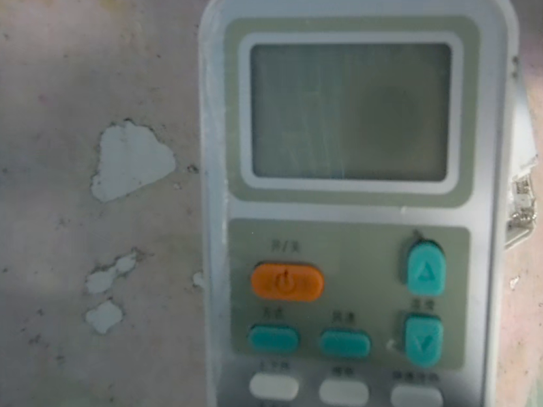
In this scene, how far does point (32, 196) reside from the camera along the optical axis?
0.116m

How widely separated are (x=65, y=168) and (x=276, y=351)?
7.3cm

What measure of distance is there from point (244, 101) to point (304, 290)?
0.097ft

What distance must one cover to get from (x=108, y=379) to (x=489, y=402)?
0.310 feet

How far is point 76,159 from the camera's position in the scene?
11.9cm

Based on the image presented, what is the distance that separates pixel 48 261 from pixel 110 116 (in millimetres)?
36

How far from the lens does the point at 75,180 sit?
0.119m

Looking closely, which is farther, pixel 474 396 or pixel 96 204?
pixel 96 204

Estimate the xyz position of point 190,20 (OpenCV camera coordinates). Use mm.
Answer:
(-22, -48, 126)

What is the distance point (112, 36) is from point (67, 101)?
0.76 inches

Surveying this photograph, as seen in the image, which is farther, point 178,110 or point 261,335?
point 178,110

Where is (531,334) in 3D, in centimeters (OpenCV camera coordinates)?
(12.2, 5.7, 19.0)

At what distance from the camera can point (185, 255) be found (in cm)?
13.0

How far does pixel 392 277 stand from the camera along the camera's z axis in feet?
0.225

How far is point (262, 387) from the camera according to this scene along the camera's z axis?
0.255ft

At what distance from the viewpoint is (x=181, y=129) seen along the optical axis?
5.00 inches

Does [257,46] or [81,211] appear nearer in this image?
[257,46]

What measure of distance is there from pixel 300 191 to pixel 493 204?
0.030m

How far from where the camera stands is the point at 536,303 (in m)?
0.191

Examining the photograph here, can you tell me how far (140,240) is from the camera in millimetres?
125

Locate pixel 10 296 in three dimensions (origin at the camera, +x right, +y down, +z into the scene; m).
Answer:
(-0.059, 0.020, 0.116)
